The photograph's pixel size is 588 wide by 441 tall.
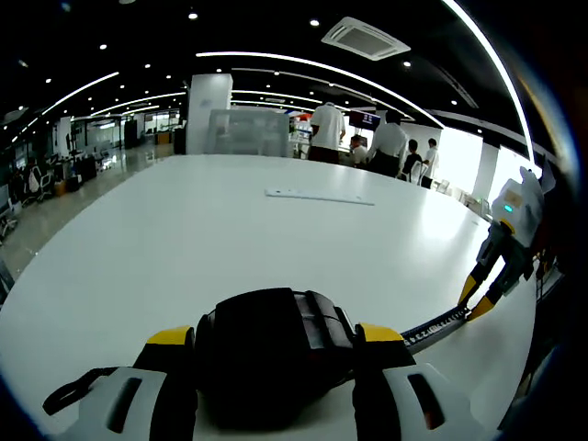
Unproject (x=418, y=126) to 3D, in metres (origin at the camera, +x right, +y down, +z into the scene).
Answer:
(4.445, -3.588, 4.654)

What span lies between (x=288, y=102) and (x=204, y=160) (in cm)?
608.7

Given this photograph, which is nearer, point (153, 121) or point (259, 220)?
point (259, 220)

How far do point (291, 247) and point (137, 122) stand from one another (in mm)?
6673

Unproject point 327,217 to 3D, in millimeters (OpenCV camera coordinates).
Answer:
(76, -29, 350)

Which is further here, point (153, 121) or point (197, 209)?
point (153, 121)

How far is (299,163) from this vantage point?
753 mm

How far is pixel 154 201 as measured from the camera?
32.7 cm

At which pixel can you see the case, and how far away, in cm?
(273, 354), 6.0 cm

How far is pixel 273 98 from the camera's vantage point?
5200 mm

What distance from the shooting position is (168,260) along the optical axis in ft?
0.654

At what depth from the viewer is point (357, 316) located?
169mm

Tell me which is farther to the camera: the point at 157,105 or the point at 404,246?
the point at 157,105

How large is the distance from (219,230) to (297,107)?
253.41 inches

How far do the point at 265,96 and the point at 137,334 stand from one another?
268.00 inches

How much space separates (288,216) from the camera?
1.092 ft

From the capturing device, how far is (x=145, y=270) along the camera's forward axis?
17.7 cm

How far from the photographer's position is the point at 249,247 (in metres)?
0.243
